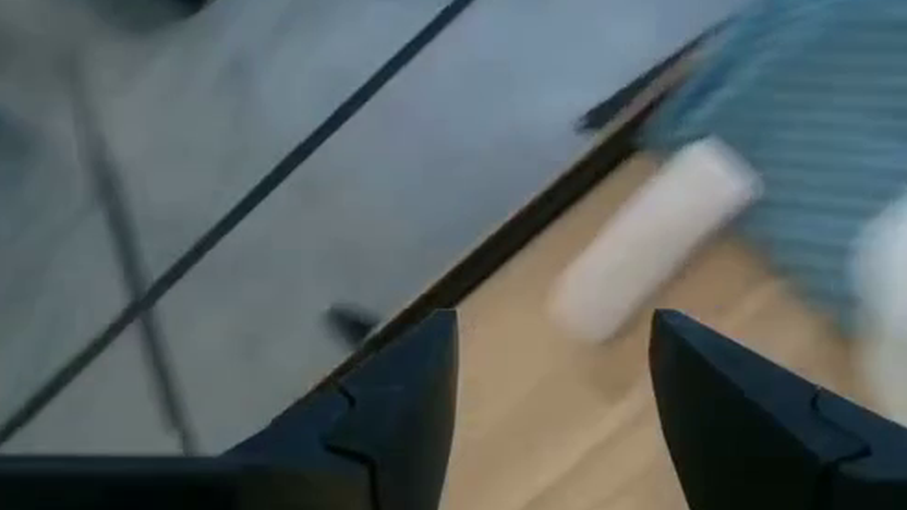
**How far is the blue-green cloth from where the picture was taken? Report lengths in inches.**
15.5 inches.

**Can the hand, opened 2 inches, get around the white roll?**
No.

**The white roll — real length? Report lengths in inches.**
7.3 inches.

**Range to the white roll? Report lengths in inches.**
17.5 inches.

